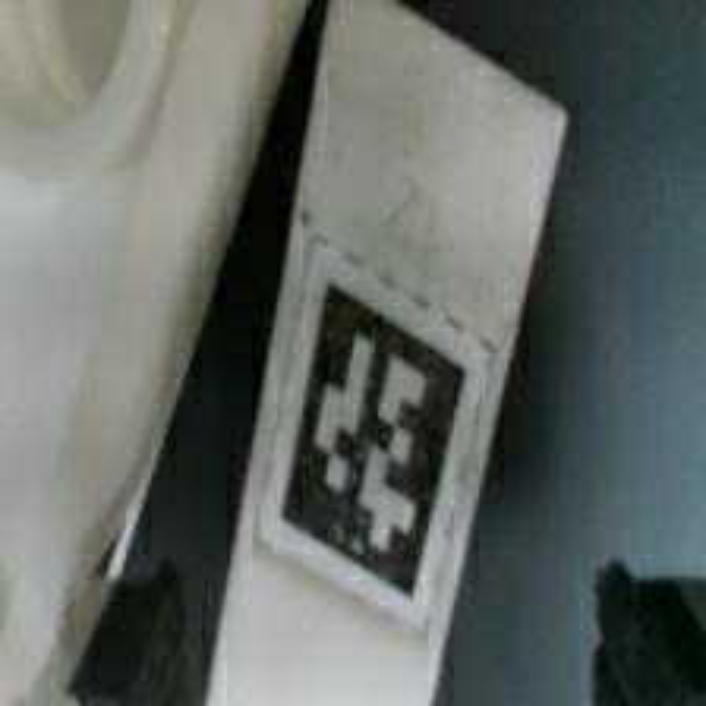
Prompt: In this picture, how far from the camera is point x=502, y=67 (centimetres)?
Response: 9.0 cm

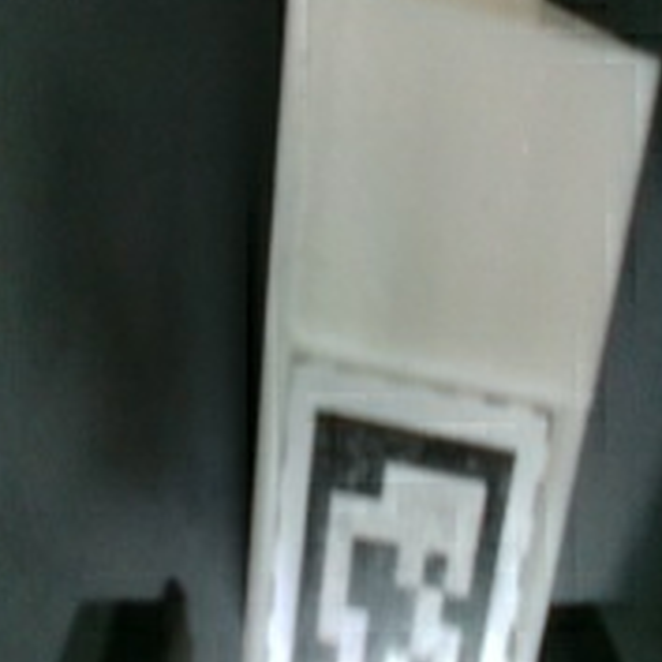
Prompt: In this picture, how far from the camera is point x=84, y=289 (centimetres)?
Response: 8.2 cm

